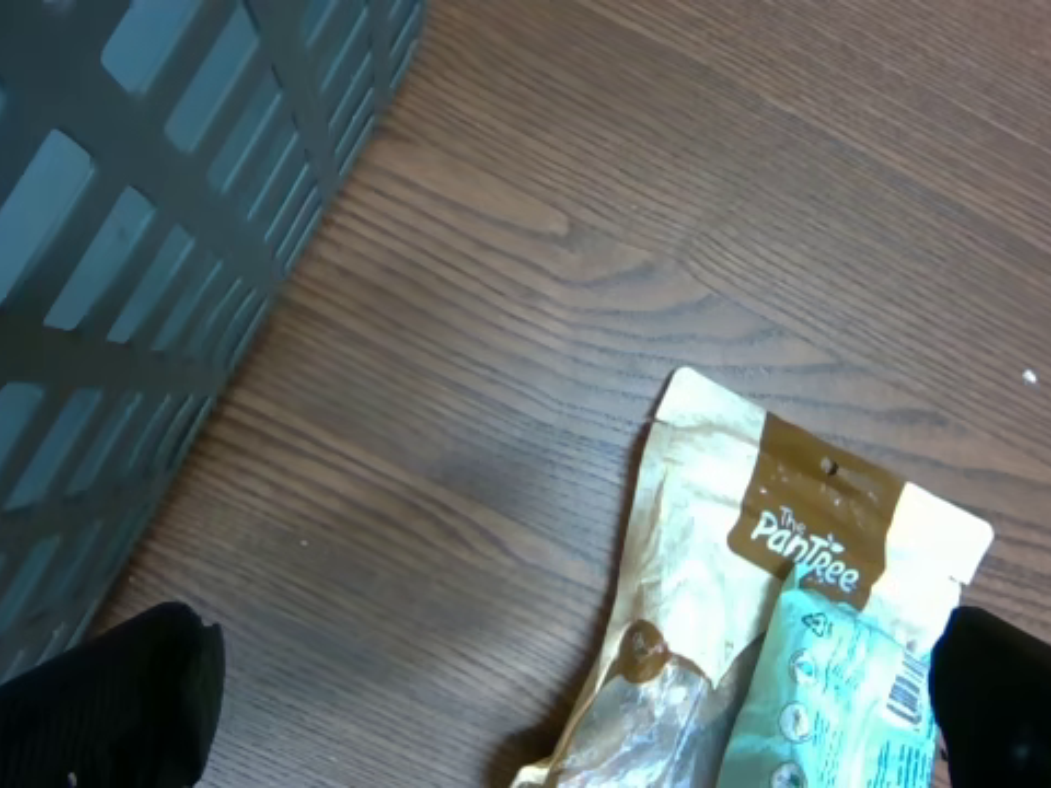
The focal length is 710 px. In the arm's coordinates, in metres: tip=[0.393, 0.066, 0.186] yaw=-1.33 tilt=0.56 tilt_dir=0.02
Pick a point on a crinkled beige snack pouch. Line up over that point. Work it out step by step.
Crinkled beige snack pouch: pixel (760, 504)
Where the gripper would land: (485, 521)
Error right in the picture ~ 0.107 m
Error up in the picture ~ 0.008 m
Picture right, in the arm's axes = (cos(yaw), sin(yaw)) = (cos(-1.33), sin(-1.33)) = (0.238, -0.971)
Picture up, in the arm's axes = (-sin(yaw), cos(yaw)) = (0.971, 0.238)
Move = error right * picture right + error up * picture up = 0.107 * (0.238, -0.971) + 0.008 * (0.971, 0.238) = (0.033, -0.102) m
New position = tip + move = (0.393, 0.066) + (0.033, -0.102) = (0.426, -0.036) m
Length of the move = sqrt(0.033**2 + (-0.102)**2) = 0.107 m
Lined up before moving (within 0.02 m)? 0.107 >= 0.02, so no
